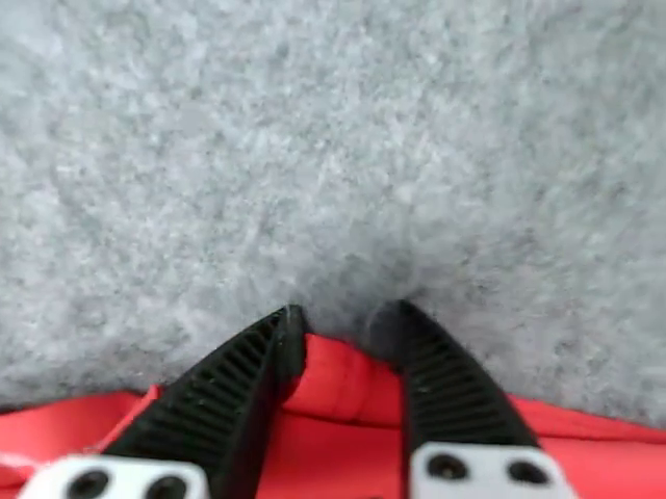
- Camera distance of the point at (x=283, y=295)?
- Roughly 11.5 cm.
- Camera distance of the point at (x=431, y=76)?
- Roughly 9.7 cm.
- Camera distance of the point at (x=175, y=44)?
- Roughly 9.3 cm.
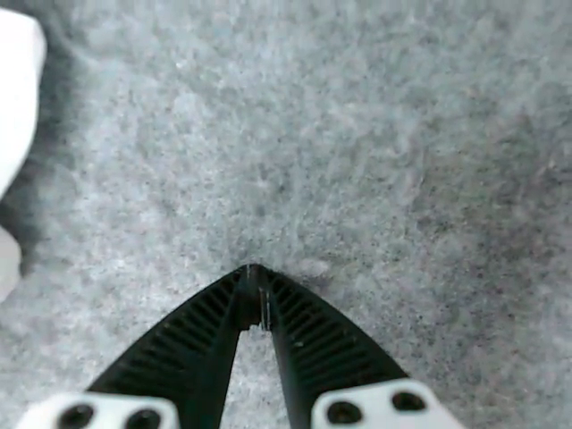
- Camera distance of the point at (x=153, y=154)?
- Roughly 10.6 cm.
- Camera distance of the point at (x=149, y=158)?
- Roughly 10.6 cm.
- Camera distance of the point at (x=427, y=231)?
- Roughly 11.3 cm.
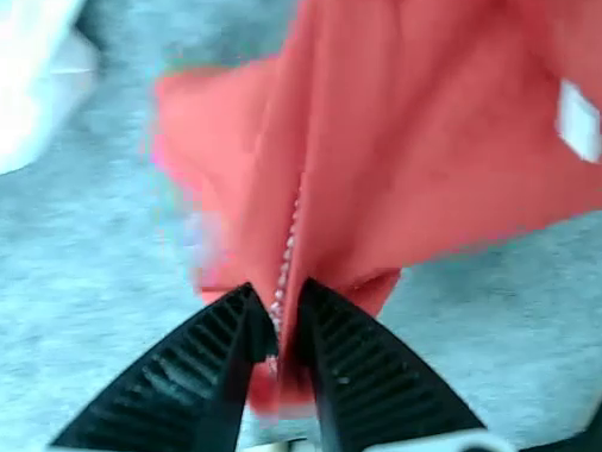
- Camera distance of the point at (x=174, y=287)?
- Roughly 24.5 cm.
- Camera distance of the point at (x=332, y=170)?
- Roughly 14.0 cm.
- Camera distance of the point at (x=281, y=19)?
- Roughly 19.9 cm.
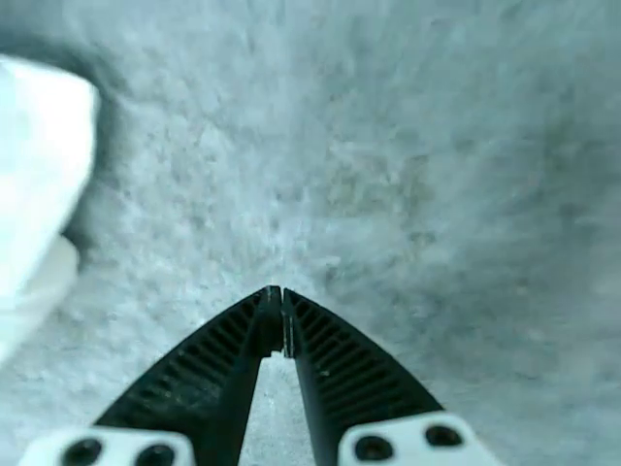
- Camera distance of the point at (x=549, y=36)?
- Roughly 11.6 cm.
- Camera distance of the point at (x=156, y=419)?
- Roughly 8.1 cm.
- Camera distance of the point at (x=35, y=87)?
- Roughly 11.4 cm.
